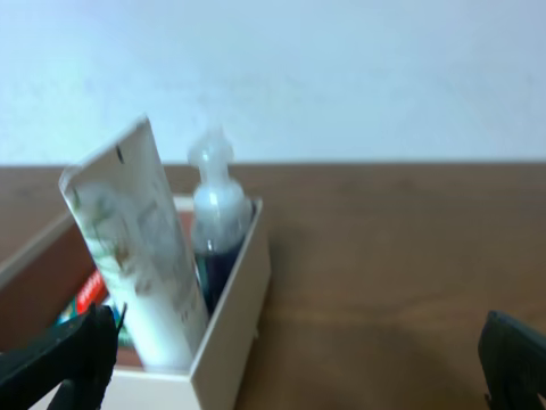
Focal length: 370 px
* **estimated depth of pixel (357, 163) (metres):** 0.62
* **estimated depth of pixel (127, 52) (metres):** 0.59
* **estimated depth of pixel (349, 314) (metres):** 0.34
